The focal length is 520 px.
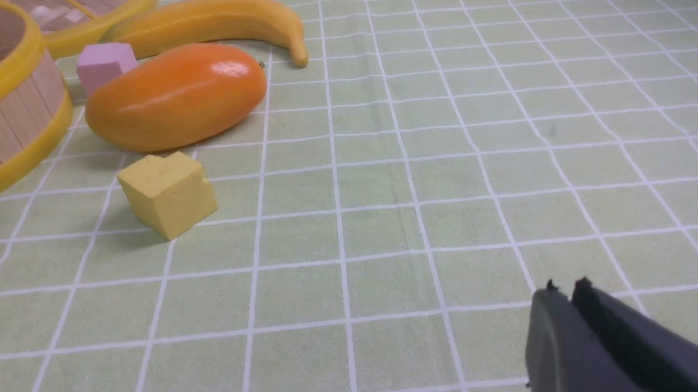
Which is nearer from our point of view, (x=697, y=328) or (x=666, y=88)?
(x=697, y=328)

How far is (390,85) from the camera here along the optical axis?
0.424m

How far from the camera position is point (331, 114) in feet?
1.303

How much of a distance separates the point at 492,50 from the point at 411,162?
0.572ft

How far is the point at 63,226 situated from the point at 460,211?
0.792 feet

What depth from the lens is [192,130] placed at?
14.14 inches

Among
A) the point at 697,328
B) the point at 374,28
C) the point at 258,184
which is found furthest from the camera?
the point at 374,28

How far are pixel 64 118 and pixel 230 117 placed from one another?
13.5 centimetres

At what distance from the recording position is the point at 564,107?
385mm

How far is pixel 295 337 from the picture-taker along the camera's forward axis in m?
0.253

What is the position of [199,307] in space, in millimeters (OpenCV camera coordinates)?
(-77, 58, 270)

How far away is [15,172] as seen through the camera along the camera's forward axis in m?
0.356

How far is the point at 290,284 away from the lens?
0.277m

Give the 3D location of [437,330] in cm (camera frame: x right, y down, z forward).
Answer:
(4.3, 6.6, 25.1)

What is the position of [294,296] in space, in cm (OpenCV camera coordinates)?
(-2.8, 5.3, 27.1)

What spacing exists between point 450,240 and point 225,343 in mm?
133

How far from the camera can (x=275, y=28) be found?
0.472m

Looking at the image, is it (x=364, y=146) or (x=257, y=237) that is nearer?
(x=257, y=237)

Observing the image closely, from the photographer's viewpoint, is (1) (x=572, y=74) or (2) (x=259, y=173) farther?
(1) (x=572, y=74)

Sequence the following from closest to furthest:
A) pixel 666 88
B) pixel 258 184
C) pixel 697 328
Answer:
pixel 697 328 → pixel 258 184 → pixel 666 88

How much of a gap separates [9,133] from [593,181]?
378 millimetres

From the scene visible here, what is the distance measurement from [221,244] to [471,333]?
149mm

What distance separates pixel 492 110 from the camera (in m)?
0.389
